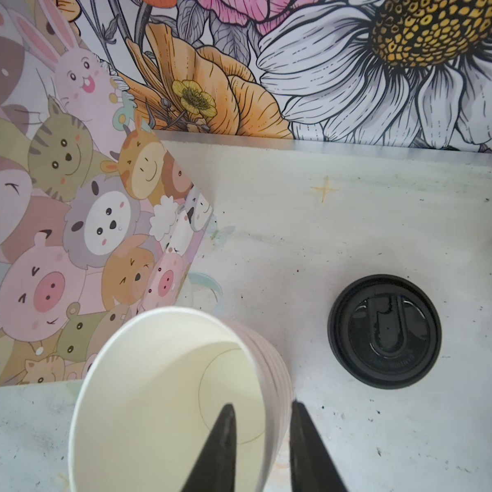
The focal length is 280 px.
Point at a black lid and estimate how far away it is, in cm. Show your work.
Position in the image: (383, 322)
Edge pixels: (347, 370), (423, 293)
Size in pixels = sqrt((423 - 347)^2 + (370 - 293)^2) = 108 px
True size: about 9.0 cm
Depth = focal length * true size / size in pixels = 280 * 9.0 / 108 = 23.3 cm
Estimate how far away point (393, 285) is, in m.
0.241
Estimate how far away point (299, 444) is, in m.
0.073
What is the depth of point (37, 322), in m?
0.189
